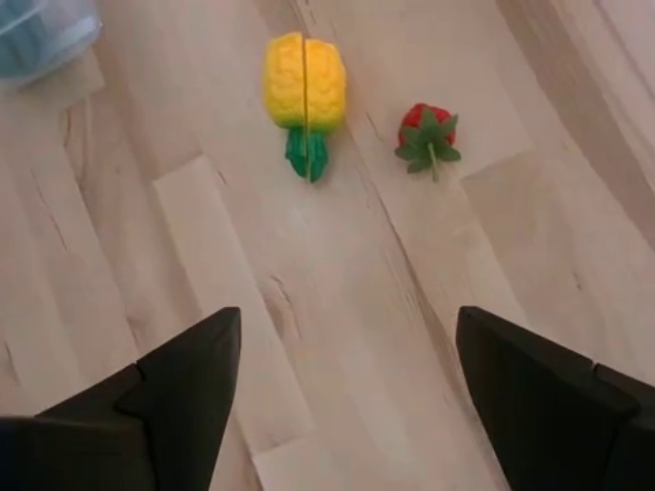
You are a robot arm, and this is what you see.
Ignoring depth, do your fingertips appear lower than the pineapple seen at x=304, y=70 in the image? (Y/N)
Y.

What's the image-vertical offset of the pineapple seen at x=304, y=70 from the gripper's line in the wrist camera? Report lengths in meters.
0.062 m up.

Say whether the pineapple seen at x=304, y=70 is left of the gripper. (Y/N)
Y.

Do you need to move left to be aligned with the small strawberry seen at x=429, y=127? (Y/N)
N.

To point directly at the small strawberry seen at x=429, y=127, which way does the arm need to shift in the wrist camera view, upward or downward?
Up.

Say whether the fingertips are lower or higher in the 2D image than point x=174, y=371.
Higher.

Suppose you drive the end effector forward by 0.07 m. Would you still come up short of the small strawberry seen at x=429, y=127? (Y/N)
Y.

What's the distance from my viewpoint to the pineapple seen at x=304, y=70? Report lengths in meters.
About 0.239 m.

